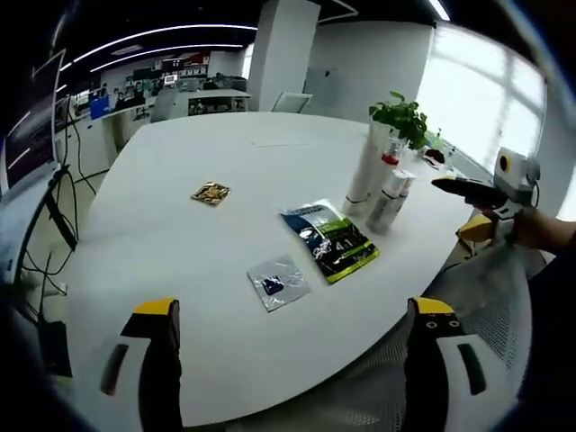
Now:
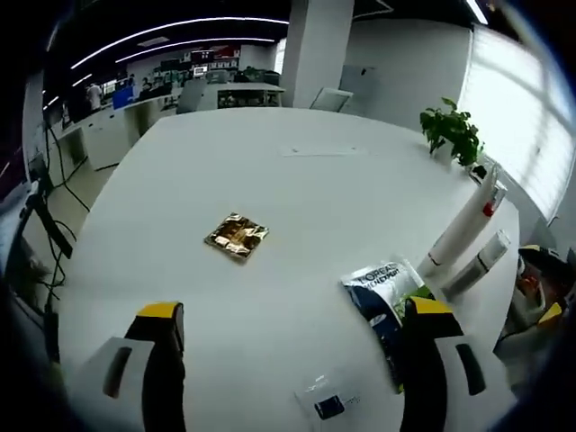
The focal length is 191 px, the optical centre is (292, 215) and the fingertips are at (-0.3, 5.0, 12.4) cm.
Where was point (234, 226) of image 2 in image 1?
[210, 188]
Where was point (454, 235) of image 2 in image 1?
[360, 177]
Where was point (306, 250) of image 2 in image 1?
[257, 199]
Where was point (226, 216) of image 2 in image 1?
[204, 183]
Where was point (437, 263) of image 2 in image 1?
[353, 201]
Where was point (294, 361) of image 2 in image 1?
[248, 254]
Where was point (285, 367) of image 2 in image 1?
[242, 257]
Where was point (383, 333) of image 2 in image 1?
[311, 242]
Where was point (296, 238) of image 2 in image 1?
[251, 193]
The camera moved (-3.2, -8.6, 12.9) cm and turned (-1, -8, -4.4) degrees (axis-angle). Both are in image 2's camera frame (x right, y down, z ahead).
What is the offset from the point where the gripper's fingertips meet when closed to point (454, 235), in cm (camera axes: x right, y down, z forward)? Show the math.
Same point in image 1: (360, 177)
Lens distortion: too large to triangulate
Estimated depth ≈ 16.8 cm
Right of the camera ≈ 19.8 cm
Down from the camera ≈ 2.5 cm
Offset = (right, down, depth) - fingertips = (19.8, 2.5, 16.8) - (-0.3, 5.0, 12.4) = (20.1, -2.5, 4.4) cm
Between the fingers? no
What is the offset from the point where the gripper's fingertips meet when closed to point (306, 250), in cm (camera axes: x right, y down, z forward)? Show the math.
Same point in image 1: (257, 199)
Lens distortion: small
With the camera's turn undone = (257, 199) rotated by (1, 8, 4.4) degrees = (285, 194)
Shift in y = 194 - 250 = -56 px
Pixels from centre = 194 - 215 = -21 px
Depth = (focal length · move down - pixels from centre · move ahead) / shift = (191 · (-8.6) - (-21) · 12.9) / (-56) = (-1642.6 - (-270.9)) / (-56) = -1371.7 / (-56) = 24.5 cm
Right of the camera = (x - centre x) · depth / focal length = (306 - 292) · 24.5 / 191 = 1.8 cm
Down from the camera = (y - centre y) · depth / focal length = (250 - 215) · 24.5 / 191 = 4.5 cm
Offset = (right, down, depth) - fingertips = (1.8, 4.5, 24.5) - (-0.3, 5.0, 12.4) = (2.1, -0.5, 12.1) cm
Between the fingers? no
